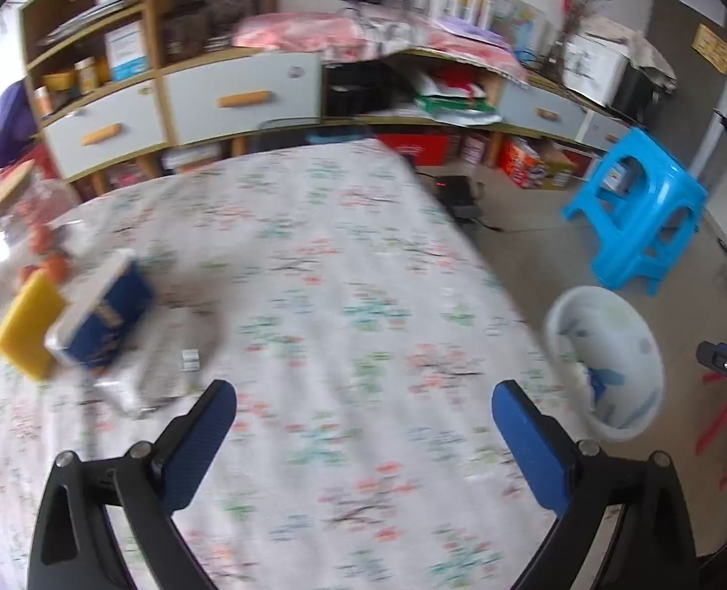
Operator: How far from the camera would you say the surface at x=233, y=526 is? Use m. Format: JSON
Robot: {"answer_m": 0.139}
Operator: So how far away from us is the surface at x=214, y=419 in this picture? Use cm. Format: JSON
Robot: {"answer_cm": 8.6}
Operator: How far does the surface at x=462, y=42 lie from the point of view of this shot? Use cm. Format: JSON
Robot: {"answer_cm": 63.3}
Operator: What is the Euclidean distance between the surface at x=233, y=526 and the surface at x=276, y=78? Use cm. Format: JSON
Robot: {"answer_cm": 77.4}
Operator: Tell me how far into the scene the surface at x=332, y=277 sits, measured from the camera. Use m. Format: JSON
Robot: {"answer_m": 0.258}
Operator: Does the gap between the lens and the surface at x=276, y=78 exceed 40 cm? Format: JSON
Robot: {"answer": true}
